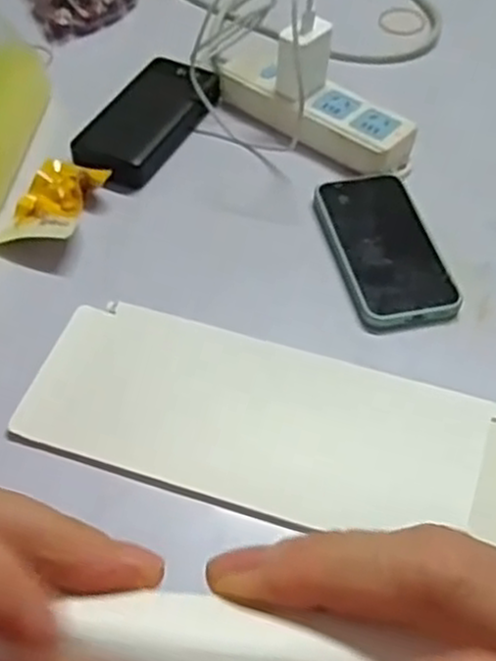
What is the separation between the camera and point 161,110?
729mm

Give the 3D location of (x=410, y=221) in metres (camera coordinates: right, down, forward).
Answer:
(0.133, -0.086, 0.655)

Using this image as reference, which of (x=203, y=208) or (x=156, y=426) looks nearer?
(x=156, y=426)

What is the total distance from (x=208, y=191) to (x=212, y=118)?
8.6cm

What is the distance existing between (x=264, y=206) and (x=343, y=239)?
94 mm

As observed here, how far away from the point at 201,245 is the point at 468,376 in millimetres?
251

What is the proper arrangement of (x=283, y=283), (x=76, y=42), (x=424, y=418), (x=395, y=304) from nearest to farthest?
1. (x=424, y=418)
2. (x=395, y=304)
3. (x=283, y=283)
4. (x=76, y=42)

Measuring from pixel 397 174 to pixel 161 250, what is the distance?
0.217 meters

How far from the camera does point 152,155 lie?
70.2cm

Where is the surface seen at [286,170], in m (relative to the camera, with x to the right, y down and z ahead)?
(0.034, -0.139, 0.714)

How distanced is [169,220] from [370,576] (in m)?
0.562

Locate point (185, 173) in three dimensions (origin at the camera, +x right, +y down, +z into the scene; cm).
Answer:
(-5.6, -13.7, 70.9)

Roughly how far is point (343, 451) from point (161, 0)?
60.2 cm

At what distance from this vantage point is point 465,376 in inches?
22.27

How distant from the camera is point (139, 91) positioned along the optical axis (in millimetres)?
747

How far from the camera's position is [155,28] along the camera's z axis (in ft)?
2.940

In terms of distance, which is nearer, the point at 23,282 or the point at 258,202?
the point at 23,282

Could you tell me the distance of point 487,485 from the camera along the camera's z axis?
0.490 m

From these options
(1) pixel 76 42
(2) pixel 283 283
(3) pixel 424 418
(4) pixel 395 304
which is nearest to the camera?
(3) pixel 424 418

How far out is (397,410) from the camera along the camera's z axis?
1.761 ft

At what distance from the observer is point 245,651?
14.8 centimetres

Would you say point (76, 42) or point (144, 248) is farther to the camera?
point (76, 42)

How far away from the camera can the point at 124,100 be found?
0.738m
